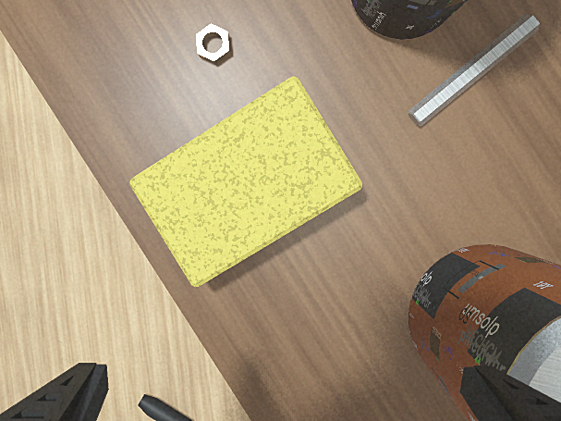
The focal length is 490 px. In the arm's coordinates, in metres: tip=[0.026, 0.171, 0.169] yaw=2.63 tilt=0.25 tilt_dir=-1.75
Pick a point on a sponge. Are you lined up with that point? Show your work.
Sponge: pixel (246, 182)
Spot straight below the gripper: (282, 256)
Offset right in the image: about -0.016 m
Offset up in the image: about 0.039 m
Image right, in the arm's axes = (cos(yaw), sin(yaw)) = (cos(2.63), sin(2.63)) = (-0.872, 0.490)
Image up, in the arm's axes = (-sin(yaw), cos(yaw)) = (-0.490, -0.872)
Move = offset right * image right + offset up * image up = -0.016 * (-0.872, 0.490) + 0.039 * (-0.490, -0.872) = (-0.005, -0.042) m
Target = tip + move = (0.026, 0.171) + (-0.005, -0.042) = (0.021, 0.129) m
Distance to move = sqrt((-0.005)^2 + (-0.042)^2) = 0.042 m
Lined up (within 0.02 m)? 0.042 >= 0.02, so no
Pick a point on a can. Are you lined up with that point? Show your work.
Can: pixel (527, 328)
Spot straight below the gripper: (282, 256)
Offset right in the image: about 0.074 m
Offset up in the image: about -0.003 m
Image right, in the arm's axes = (cos(yaw), sin(yaw)) = (cos(2.63), sin(2.63)) = (-0.872, 0.490)
Image up, in the arm's axes = (-sin(yaw), cos(yaw)) = (-0.490, -0.872)
Move = offset right * image right + offset up * image up = 0.074 * (-0.872, 0.490) + (-0.003) * (-0.490, -0.872) = (-0.063, 0.039) m
Target = tip + move = (0.026, 0.171) + (-0.063, 0.039) = (-0.037, 0.210) m
Distance to move = sqrt((-0.063)^2 + 0.039^2) = 0.074 m
Lined up (within 0.02 m)? 0.074 >= 0.02, so no
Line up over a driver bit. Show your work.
Driver bit: pixel (474, 69)
Spot straight below the gripper: (282, 256)
Offset right in the image: about 0.090 m
Offset up in the image: about 0.092 m
Image right, in the arm's axes = (cos(yaw), sin(yaw)) = (cos(2.63), sin(2.63)) = (-0.872, 0.490)
Image up, in the arm's axes = (-sin(yaw), cos(yaw)) = (-0.490, -0.872)
Move = offset right * image right + offset up * image up = 0.090 * (-0.872, 0.490) + 0.092 * (-0.490, -0.872) = (-0.124, -0.036) m
Target = tip + move = (0.026, 0.171) + (-0.124, -0.036) = (-0.098, 0.135) m
Distance to move = sqrt((-0.124)^2 + (-0.036)^2) = 0.129 m
Already lined up (within 0.02 m)? 0.129 >= 0.02, so no
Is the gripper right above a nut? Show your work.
Nut: pixel (207, 35)
Spot straight below the gripper: (282, 256)
Offset right in the image: about -0.038 m
Offset up in the image: about 0.111 m
Image right, in the arm's axes = (cos(yaw), sin(yaw)) = (cos(2.63), sin(2.63)) = (-0.872, 0.490)
Image up, in the arm's axes = (-sin(yaw), cos(yaw)) = (-0.490, -0.872)
Move = offset right * image right + offset up * image up = -0.038 * (-0.872, 0.490) + 0.111 * (-0.490, -0.872) = (-0.021, -0.115) m
Target = tip + move = (0.026, 0.171) + (-0.021, -0.115) = (0.005, 0.056) m
Distance to move = sqrt((-0.021)^2 + (-0.115)^2) = 0.117 m
Lined up (within 0.02 m)? 0.117 >= 0.02, so no
